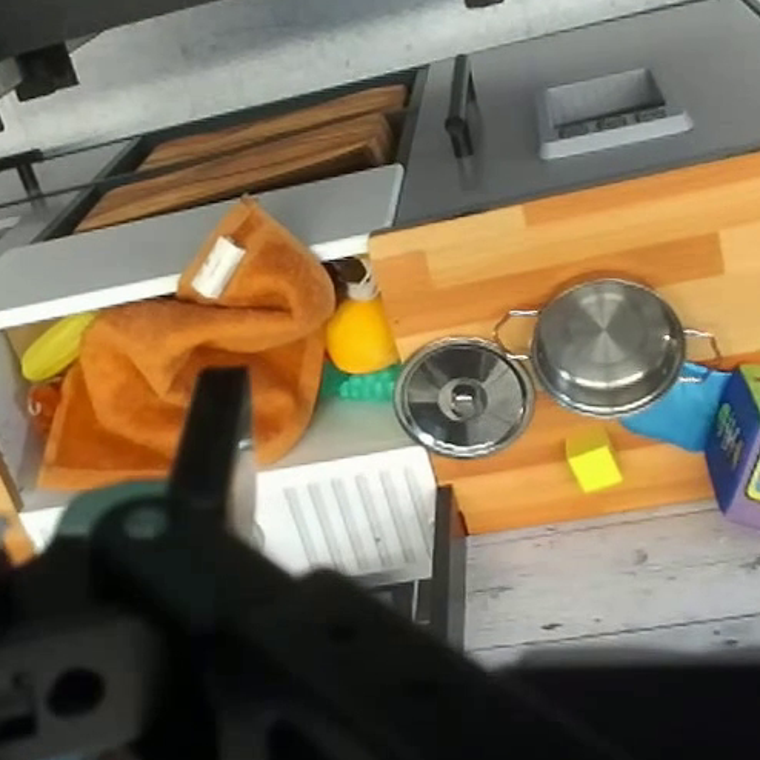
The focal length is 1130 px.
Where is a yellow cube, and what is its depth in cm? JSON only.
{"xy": [590, 450], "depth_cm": 77.4}
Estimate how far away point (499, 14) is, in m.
1.262
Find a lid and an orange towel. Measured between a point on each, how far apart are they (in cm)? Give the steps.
Lid: at (459, 388), depth ≈ 78.3 cm
Orange towel: at (151, 342), depth ≈ 79.8 cm
Difference across the image ≈ 21.9 cm
Depth difference = 79.8 − 78.3 = 1.5 cm
Straight-line distance = √(difference across the image² + depth difference²) = √(21.9² + 1.5²) = 22.0 cm
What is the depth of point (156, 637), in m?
0.103
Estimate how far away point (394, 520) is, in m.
0.828
